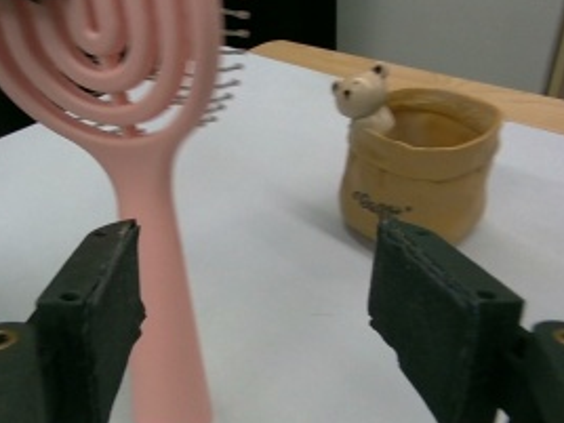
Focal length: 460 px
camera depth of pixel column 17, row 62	120 millimeters
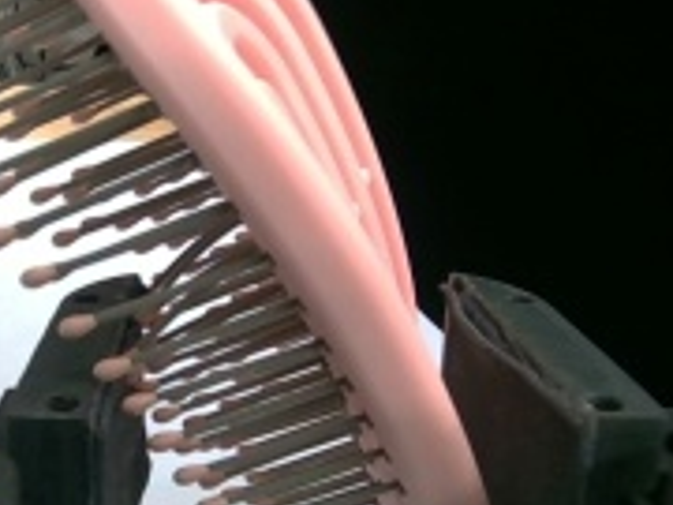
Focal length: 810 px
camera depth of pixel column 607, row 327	1163 millimeters
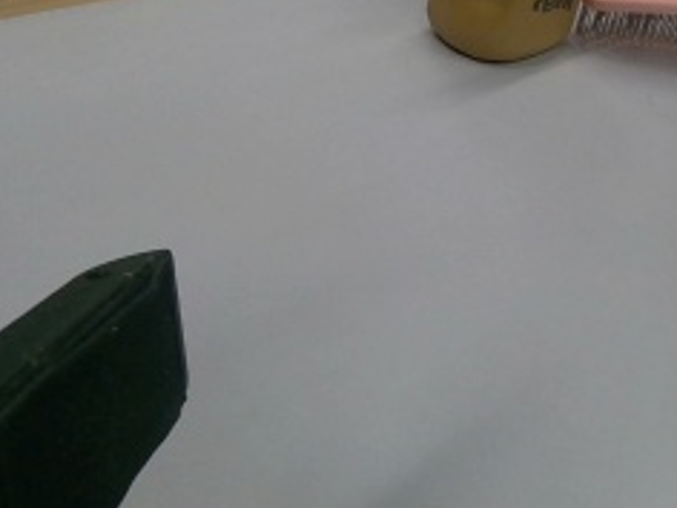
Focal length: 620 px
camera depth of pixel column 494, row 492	152 millimeters
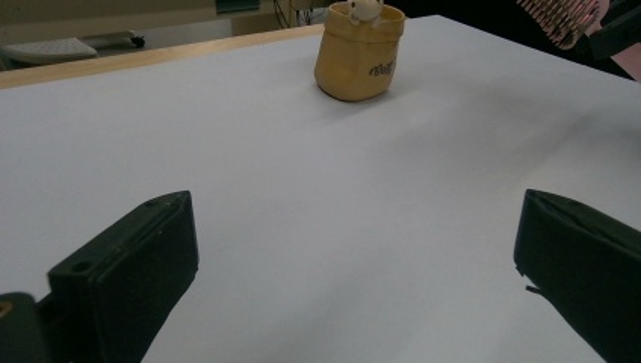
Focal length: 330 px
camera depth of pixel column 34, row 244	174 millimeters
